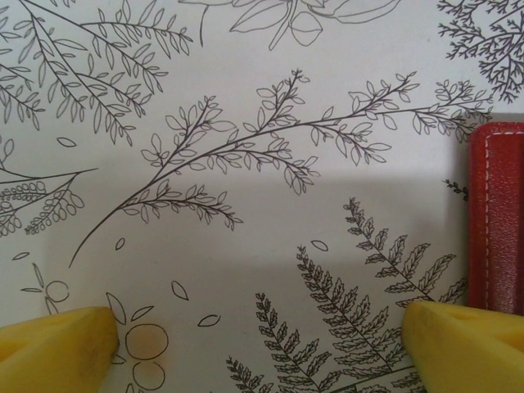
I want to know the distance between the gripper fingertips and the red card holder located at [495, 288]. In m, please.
0.062 m
